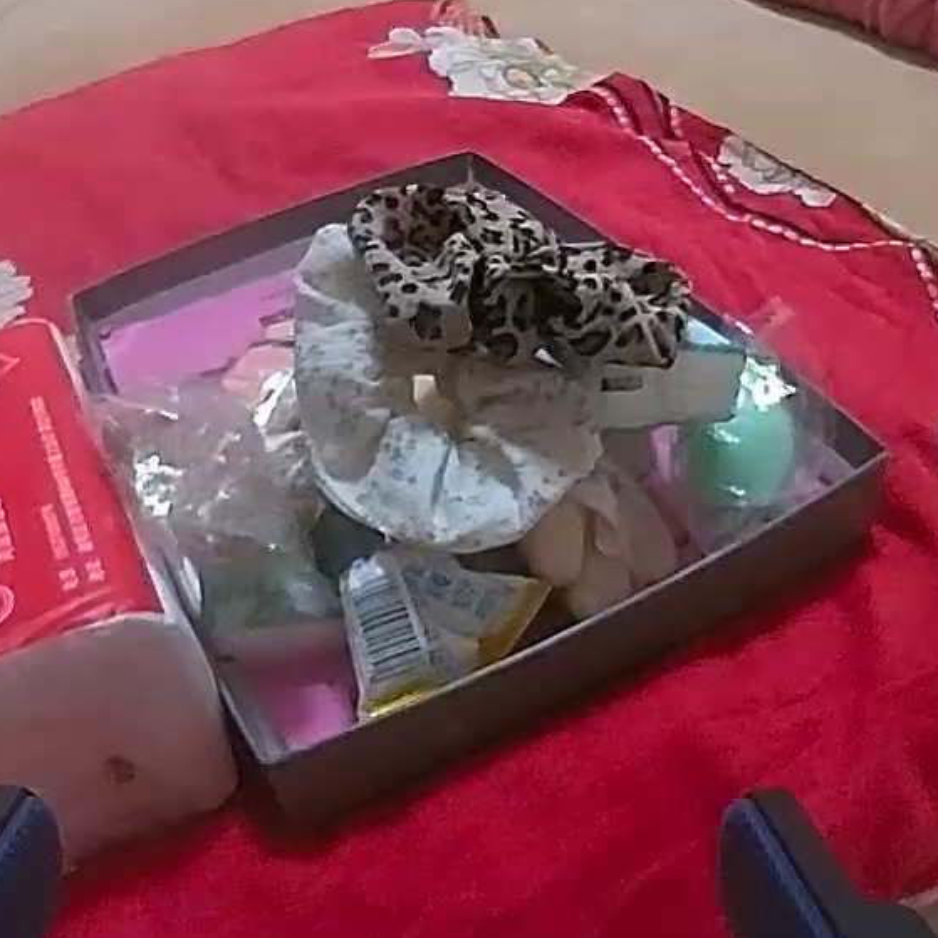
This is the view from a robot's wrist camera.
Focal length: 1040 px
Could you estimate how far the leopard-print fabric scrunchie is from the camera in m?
0.275 m
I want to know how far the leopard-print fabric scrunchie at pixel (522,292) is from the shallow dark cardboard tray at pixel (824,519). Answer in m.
0.129 m
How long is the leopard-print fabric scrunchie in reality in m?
0.098 m
